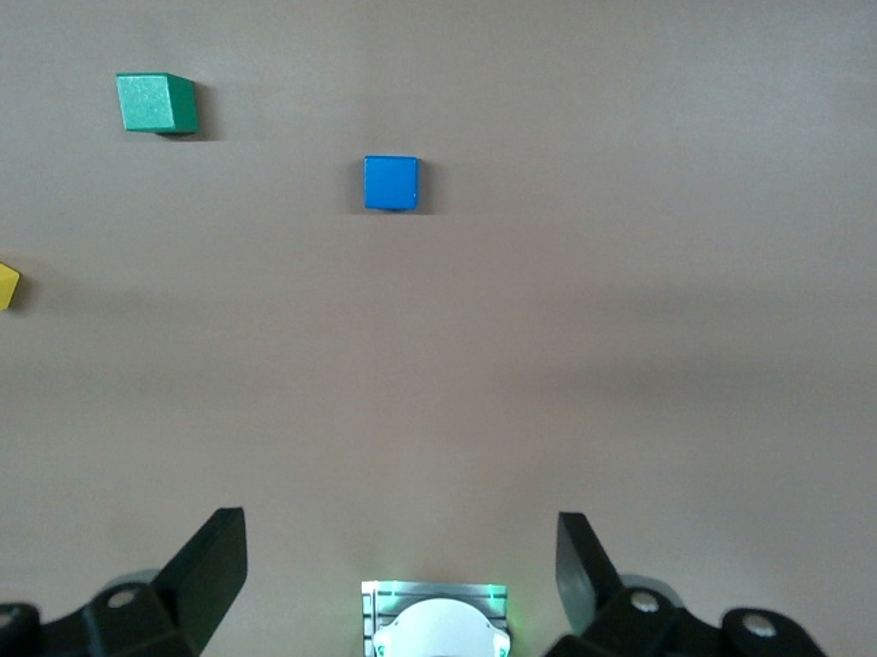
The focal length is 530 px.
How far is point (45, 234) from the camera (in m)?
0.578
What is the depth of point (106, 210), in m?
0.569
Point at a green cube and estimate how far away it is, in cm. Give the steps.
Location: (156, 101)
Opposite edges: (157, 73), (157, 132)
Apparent span = 132 - 73 = 59 px
Actual span ~ 5.1 cm
Depth = focal length * actual span / apparent span = 530 * 5.1 / 59 = 45.8 cm
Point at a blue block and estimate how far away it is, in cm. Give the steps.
Location: (388, 174)
Opposite edges: (389, 210), (391, 156)
Apparent span = sqrt((391 - 389)**2 + (210 - 156)**2) = 54 px
Actual span ~ 5.0 cm
Depth = focal length * actual span / apparent span = 530 * 5.0 / 54 = 49.1 cm
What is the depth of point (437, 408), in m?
0.634
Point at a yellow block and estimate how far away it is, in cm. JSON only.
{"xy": [10, 277], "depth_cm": 58.1}
